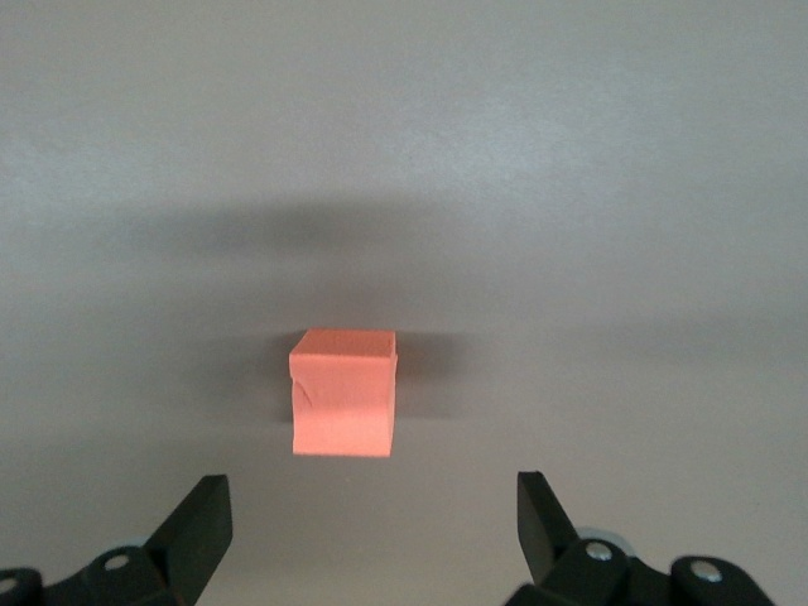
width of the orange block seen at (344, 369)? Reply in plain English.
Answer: My estimate is 2.4 inches.
